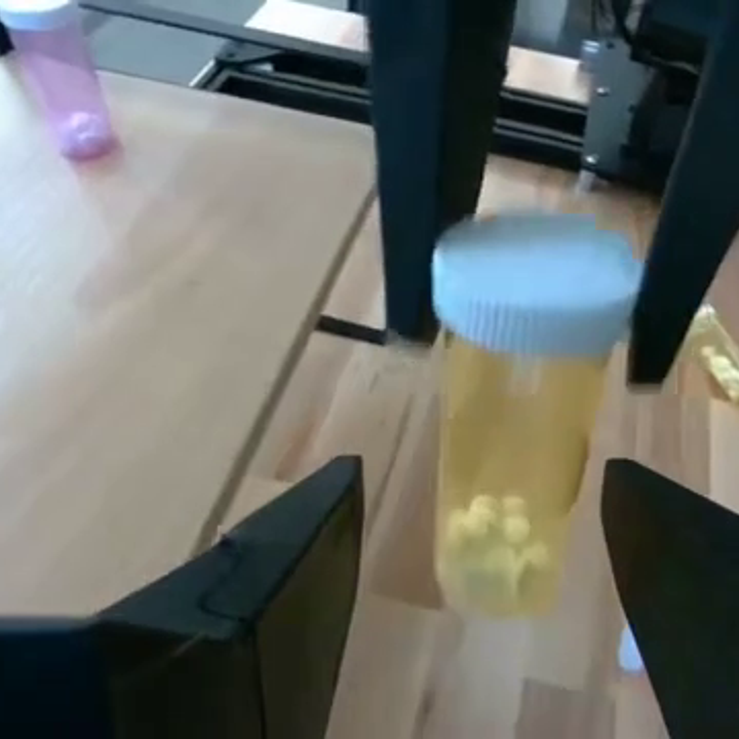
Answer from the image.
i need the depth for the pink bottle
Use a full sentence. Seen from the camera, the pink bottle lies at a depth of 26.0 cm.
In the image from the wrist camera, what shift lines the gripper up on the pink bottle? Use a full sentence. To center the pink bottle on the tool axis, the gripper moves 15.7 cm left and 7.3 cm up.
